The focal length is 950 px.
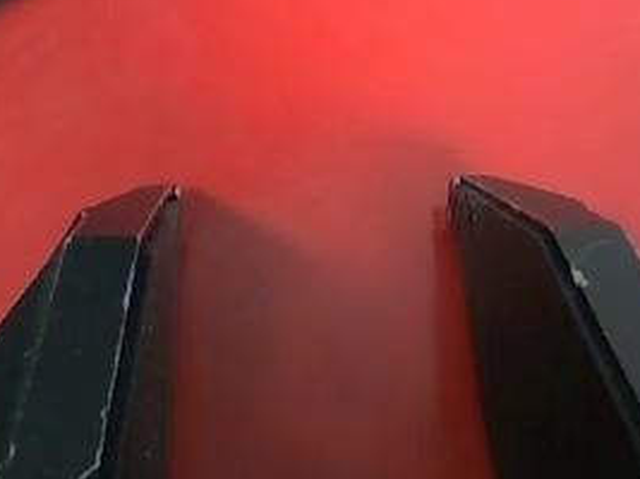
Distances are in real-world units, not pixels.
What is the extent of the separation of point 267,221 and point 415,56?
2.8 centimetres

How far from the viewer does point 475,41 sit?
114 mm

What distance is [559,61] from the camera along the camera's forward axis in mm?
115

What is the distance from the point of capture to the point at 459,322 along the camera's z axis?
0.335 ft

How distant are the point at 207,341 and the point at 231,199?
0.050ft

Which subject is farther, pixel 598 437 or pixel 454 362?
pixel 454 362

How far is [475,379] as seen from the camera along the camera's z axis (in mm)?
99

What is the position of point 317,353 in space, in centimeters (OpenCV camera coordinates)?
(0.0, 1.1, 9.9)

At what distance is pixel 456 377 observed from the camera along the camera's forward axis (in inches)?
3.92

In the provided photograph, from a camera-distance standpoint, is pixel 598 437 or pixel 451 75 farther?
pixel 451 75

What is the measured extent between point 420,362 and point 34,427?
4.6 centimetres

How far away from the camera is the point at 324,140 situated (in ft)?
0.35

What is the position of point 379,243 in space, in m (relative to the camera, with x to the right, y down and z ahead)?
(0.006, 0.000, 0.104)

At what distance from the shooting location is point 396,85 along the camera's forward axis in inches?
4.34

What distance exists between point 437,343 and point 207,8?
0.151ft

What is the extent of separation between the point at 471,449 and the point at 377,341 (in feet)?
0.04

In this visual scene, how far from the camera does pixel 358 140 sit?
0.11m

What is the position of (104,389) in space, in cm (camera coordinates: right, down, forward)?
(-1.5, 1.0, 6.6)

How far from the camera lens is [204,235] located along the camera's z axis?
0.331ft
